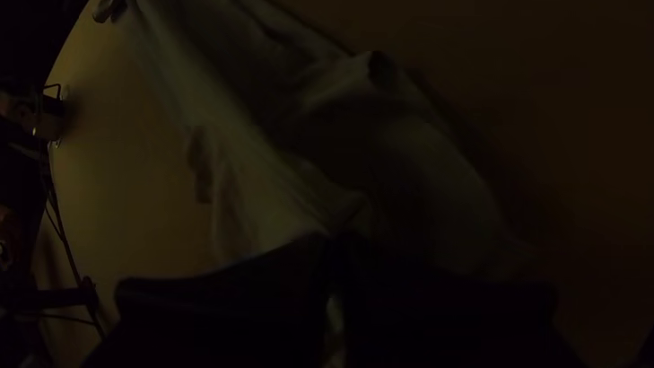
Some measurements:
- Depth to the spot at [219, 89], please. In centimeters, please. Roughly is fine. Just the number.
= 20
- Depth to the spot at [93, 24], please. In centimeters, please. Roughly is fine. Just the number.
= 42
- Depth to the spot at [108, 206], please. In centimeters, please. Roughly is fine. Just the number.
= 32
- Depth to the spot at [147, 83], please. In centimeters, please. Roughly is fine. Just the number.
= 30
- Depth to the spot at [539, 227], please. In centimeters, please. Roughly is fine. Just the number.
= 16
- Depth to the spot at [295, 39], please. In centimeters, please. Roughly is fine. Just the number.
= 20
